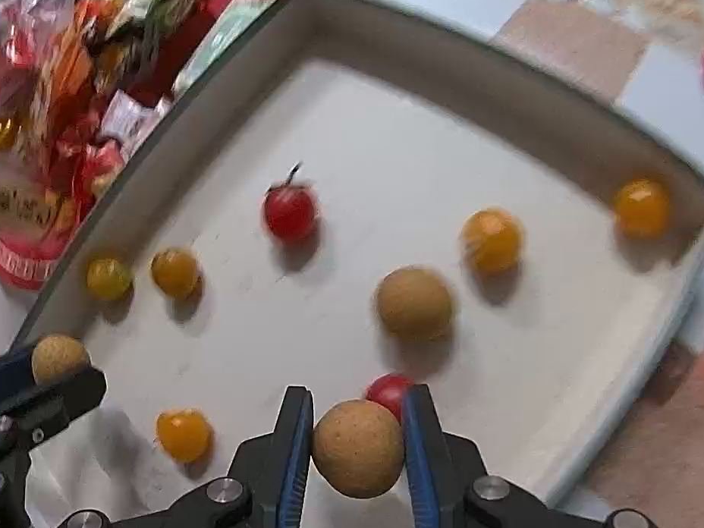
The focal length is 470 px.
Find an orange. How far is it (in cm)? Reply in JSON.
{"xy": [489, 234], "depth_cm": 15.0}
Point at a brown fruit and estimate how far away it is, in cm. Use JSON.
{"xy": [359, 438], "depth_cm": 10.6}
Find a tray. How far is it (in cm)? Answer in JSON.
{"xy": [413, 127], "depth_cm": 19.0}
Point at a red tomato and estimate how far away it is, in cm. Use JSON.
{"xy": [388, 388], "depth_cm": 14.7}
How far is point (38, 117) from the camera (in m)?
0.474
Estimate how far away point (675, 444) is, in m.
0.135
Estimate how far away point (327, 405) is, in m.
0.169
